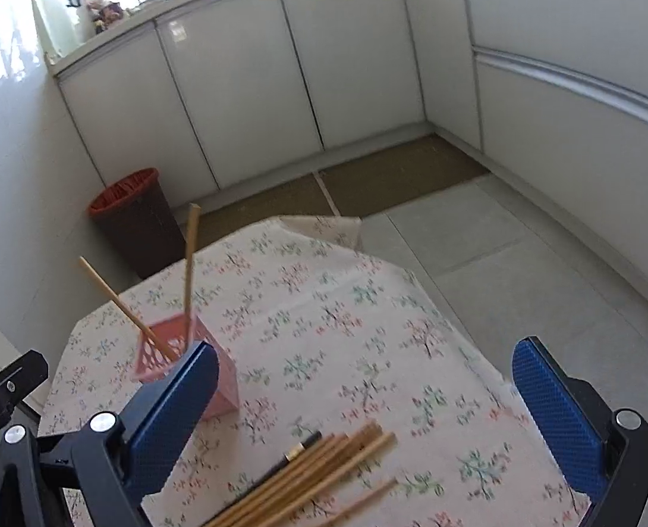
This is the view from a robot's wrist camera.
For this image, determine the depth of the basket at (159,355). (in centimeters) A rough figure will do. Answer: 37 cm
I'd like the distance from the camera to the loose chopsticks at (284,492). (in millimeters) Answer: 283 mm
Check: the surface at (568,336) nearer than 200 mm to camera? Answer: Nope
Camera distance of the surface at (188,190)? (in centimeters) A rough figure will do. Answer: 125 cm
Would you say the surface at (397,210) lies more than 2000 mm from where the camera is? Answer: Nope
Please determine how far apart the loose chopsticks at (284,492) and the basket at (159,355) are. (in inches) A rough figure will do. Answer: 8 in
